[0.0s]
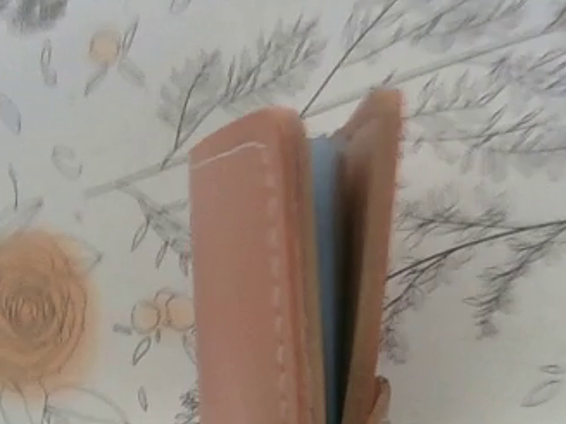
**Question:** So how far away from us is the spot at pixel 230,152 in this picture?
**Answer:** 3.5 inches

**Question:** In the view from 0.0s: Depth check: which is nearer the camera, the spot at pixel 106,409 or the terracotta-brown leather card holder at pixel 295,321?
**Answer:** the terracotta-brown leather card holder at pixel 295,321

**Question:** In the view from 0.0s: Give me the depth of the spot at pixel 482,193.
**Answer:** 6.4 inches

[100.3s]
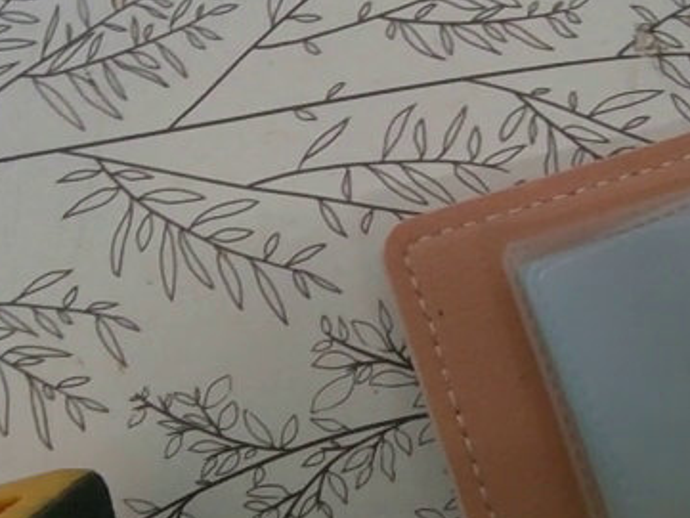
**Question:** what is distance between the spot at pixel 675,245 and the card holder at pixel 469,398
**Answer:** 1.3 inches

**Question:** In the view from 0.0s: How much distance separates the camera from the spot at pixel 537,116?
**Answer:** 6.4 inches

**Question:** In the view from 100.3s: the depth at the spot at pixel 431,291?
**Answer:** 3.9 inches

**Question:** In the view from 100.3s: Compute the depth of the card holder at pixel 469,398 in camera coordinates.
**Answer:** 3.9 inches

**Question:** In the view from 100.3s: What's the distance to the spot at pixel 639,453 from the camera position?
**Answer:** 3.6 inches

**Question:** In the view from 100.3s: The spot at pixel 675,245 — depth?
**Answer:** 3.6 inches

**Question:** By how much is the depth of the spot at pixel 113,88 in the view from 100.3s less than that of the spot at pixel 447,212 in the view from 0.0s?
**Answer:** 2.2 inches

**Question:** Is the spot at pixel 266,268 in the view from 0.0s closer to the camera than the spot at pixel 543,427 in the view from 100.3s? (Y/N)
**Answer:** Y

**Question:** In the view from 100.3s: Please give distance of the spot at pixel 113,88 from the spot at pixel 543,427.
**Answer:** 2.9 inches

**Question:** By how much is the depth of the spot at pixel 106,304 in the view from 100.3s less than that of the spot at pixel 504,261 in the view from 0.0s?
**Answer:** 2.1 inches

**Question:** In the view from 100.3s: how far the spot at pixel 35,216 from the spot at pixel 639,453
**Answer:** 3.4 inches

